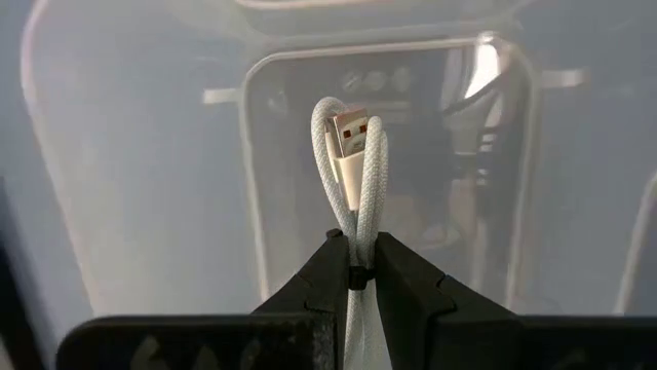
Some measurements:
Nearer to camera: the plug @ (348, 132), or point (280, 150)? The plug @ (348, 132) is closer to the camera.
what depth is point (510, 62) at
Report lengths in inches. Point (510, 62) sits about 4.9 in away.
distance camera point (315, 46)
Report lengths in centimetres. Depth: 13.5 cm.
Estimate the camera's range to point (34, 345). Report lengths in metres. It's roughly 0.221 m from the lens.
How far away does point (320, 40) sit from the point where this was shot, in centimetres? Estimated at 13.4 cm.
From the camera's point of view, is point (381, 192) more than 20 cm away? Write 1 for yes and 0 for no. 0
